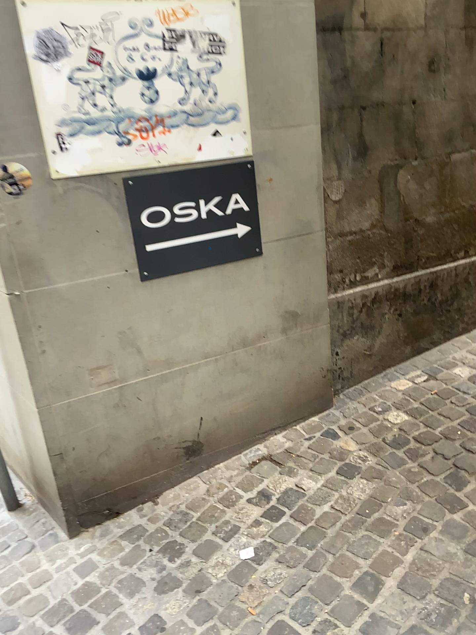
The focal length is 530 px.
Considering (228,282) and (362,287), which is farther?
(362,287)

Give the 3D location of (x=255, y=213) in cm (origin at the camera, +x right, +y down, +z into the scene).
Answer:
(8, -42, 226)

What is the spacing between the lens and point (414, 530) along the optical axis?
1.89 metres

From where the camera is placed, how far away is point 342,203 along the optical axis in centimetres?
257

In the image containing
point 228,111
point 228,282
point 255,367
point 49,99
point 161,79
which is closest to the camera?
point 49,99

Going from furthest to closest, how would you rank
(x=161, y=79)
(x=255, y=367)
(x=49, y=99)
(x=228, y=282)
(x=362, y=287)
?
(x=362, y=287)
(x=255, y=367)
(x=228, y=282)
(x=161, y=79)
(x=49, y=99)

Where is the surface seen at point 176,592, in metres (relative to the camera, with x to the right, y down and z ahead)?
(-0.21, 0.97, 1.81)

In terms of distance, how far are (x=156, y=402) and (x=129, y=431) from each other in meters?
0.17

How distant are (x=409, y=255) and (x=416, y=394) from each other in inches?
29.3

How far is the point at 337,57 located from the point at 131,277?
4.46 feet

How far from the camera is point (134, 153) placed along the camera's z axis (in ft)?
6.44

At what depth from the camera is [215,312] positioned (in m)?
2.30

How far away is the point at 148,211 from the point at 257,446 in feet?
4.03

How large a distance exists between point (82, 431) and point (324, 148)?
1.66 metres

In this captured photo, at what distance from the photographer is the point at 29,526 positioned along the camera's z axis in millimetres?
2354

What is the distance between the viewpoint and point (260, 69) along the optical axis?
2109 millimetres

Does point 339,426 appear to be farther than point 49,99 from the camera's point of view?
Yes

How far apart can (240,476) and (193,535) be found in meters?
0.37

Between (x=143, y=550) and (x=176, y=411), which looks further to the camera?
(x=176, y=411)

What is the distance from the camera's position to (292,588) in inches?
68.9

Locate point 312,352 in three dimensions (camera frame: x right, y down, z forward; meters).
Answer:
(0.37, 0.21, 2.60)

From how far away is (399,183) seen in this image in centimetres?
270

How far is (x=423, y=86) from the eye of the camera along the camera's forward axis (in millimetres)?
2621
